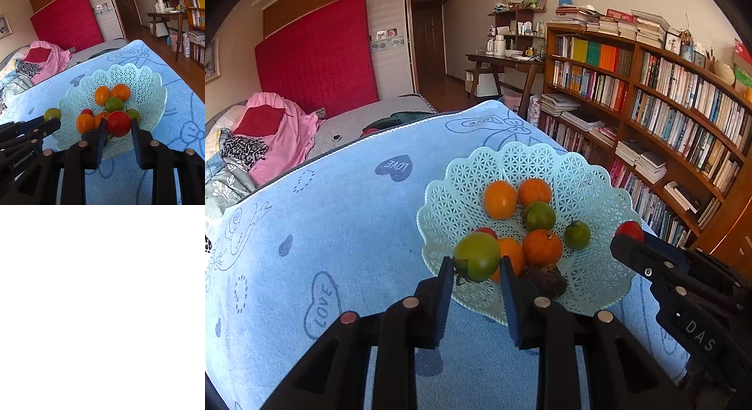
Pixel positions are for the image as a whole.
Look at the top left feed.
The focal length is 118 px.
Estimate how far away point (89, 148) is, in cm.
7.7
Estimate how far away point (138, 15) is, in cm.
439.1
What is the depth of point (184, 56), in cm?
165.4
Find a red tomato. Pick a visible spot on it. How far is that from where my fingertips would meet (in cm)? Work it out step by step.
Where the fingertips would meet: at (118, 124), depth ≈ 12.9 cm
Red tomato: at (118, 124), depth ≈ 11.2 cm
Forward = object depth - fingertip depth = 11.2 - 12.9 = -1.7 cm
Right of the fingertips ≈ 0.0 cm
Down from the fingertips ≈ -0.6 cm
Straight-line distance = sqrt(forward^2 + right^2 + down^2) = sqrt((-1.7)^2 + 0.0^2 + (-0.6)^2) = 1.8 cm
